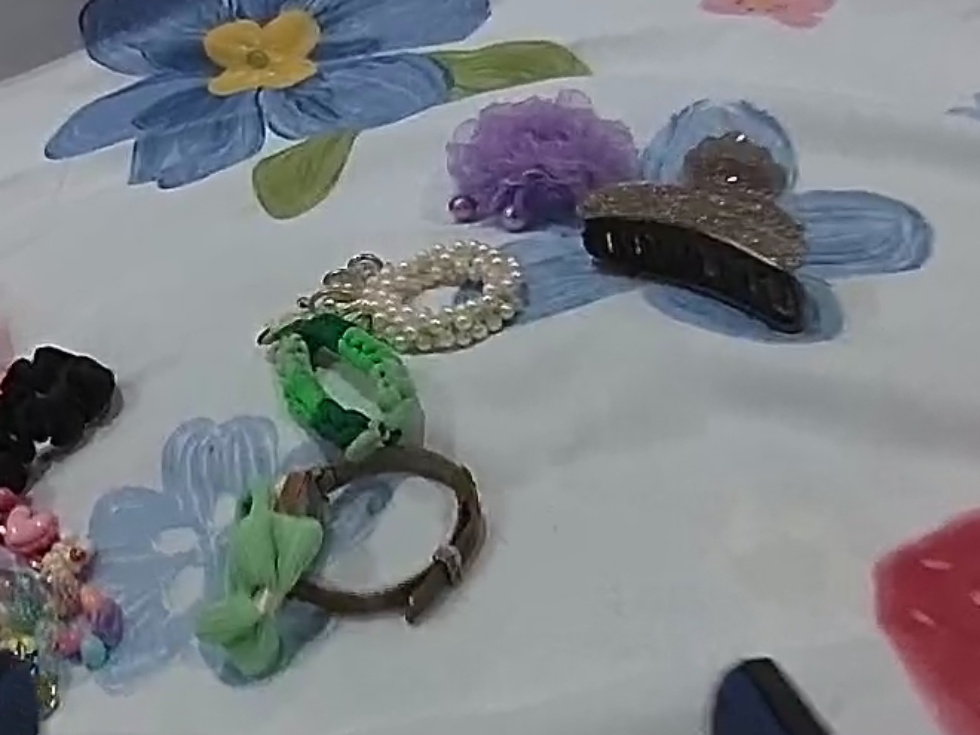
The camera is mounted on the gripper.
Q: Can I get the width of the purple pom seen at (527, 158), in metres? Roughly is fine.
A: 0.08 metres wide.
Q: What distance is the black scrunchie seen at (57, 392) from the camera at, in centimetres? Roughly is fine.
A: Around 34 centimetres.
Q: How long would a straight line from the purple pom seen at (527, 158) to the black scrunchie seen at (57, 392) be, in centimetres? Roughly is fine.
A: Straight line: 21 centimetres.
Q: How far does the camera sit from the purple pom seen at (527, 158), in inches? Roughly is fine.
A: Looks like 14 inches.
